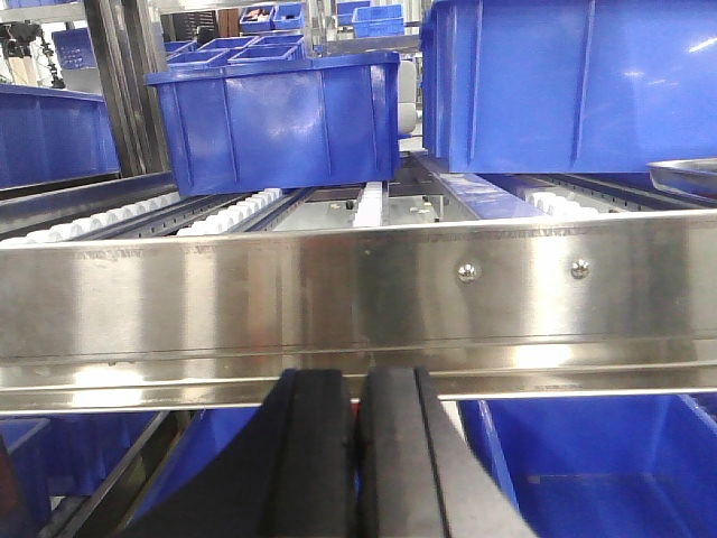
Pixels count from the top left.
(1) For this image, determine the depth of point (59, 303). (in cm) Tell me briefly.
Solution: Point (59, 303) has a depth from the camera of 29.7 centimetres.
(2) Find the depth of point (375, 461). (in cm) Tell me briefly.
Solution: From where the picture was taken, point (375, 461) is about 7.8 centimetres away.
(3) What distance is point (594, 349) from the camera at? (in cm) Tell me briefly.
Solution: Point (594, 349) sits 28.4 centimetres from the camera.
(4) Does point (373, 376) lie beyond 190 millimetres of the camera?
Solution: No.
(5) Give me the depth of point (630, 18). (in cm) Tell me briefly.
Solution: Relative to the camera, point (630, 18) sits at a depth of 48.4 centimetres.
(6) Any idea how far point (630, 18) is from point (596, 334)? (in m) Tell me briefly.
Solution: As the crow flies, point (630, 18) to point (596, 334) is 0.337 metres.
